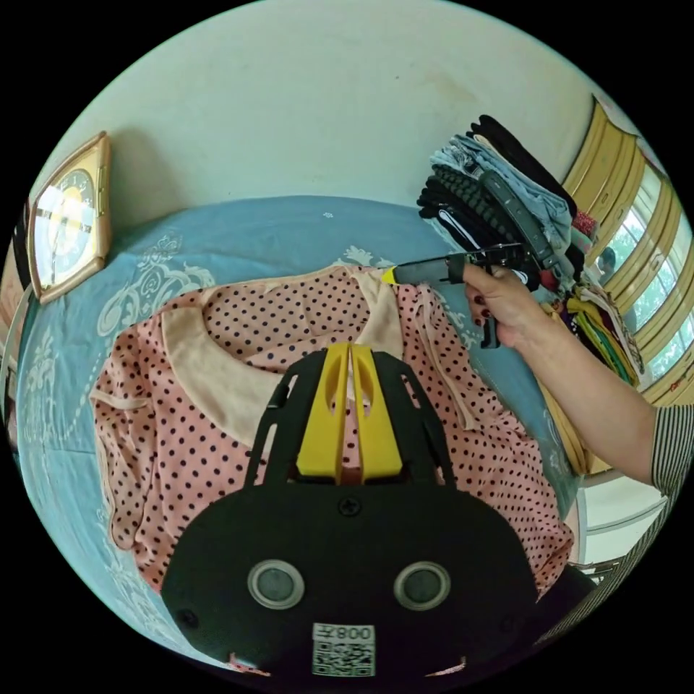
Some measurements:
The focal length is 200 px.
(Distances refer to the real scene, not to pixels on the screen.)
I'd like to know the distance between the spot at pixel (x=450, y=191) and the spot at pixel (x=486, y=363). 23.9 inches
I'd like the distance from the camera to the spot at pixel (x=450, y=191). 20.8 inches
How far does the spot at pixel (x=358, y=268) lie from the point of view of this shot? 15.6 inches
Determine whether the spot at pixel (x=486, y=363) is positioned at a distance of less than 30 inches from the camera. yes
